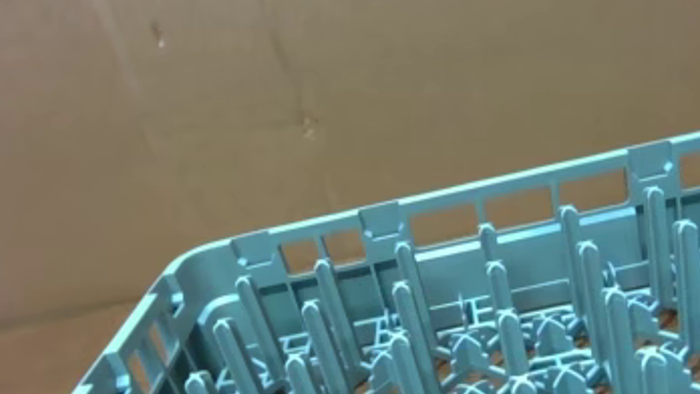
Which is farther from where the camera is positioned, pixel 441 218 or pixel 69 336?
pixel 69 336

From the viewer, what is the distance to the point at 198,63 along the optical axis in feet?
1.974

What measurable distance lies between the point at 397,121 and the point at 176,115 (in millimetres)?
201

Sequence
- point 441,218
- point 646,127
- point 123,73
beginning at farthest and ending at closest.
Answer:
point 123,73 → point 646,127 → point 441,218

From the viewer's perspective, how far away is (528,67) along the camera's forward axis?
55.7 centimetres

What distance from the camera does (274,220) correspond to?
2.114ft

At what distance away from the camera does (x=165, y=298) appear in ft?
1.412

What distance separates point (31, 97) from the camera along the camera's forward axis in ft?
2.092

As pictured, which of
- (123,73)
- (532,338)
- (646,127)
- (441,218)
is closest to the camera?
(532,338)

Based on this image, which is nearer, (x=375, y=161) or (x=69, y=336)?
(x=375, y=161)

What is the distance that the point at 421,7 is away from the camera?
1.819 ft

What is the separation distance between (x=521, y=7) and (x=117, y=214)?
1.398 feet

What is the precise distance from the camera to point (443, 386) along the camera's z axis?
0.405 m

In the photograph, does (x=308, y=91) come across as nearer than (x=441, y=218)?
No

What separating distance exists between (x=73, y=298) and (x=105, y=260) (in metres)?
0.065

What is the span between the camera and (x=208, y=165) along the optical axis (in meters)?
0.635

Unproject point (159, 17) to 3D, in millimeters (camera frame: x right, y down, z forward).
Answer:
(-159, -151, 592)

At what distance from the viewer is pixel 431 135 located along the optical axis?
592 millimetres

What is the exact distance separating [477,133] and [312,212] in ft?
0.570

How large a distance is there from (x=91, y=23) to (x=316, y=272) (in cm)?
32.3

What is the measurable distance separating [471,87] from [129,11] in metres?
0.299

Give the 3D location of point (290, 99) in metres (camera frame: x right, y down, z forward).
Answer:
(-0.050, -0.085, 0.600)

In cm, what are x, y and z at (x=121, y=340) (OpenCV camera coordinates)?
(-12.4, 8.0, 36.8)
